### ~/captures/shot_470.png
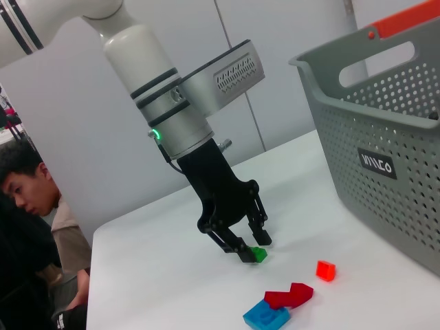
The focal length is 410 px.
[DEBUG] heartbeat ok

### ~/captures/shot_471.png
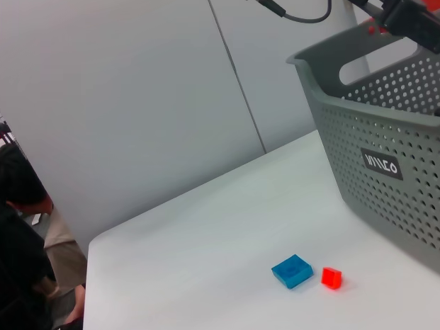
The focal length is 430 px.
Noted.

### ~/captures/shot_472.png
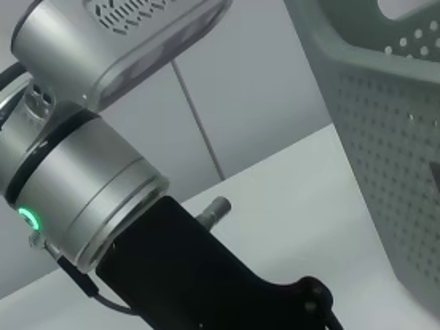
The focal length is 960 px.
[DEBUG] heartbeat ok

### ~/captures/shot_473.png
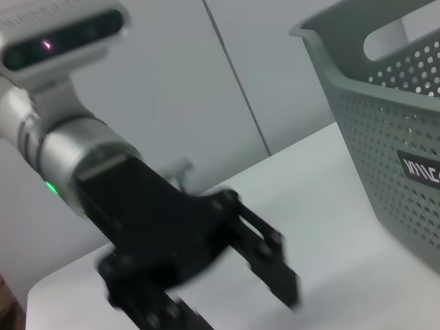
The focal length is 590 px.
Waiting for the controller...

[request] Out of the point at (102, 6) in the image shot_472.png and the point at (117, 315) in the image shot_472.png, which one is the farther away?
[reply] the point at (117, 315) in the image shot_472.png
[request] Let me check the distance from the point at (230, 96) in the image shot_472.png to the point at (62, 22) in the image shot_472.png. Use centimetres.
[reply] 47.6 centimeters
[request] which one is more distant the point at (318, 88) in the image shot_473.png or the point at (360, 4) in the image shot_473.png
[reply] the point at (318, 88) in the image shot_473.png
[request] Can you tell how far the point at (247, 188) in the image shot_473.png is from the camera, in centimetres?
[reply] 75.3 centimeters
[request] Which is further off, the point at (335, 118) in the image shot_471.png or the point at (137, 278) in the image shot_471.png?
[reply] the point at (137, 278) in the image shot_471.png
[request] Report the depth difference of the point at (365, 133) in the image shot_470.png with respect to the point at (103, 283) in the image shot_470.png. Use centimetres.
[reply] -20.1 centimeters
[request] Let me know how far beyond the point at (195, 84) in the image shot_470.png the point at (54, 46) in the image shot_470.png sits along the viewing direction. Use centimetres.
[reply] 30.3 centimeters
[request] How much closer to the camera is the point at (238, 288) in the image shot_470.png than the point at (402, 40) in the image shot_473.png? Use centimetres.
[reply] 38.9 centimeters
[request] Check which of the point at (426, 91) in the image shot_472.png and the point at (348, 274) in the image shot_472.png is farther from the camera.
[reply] the point at (348, 274) in the image shot_472.png
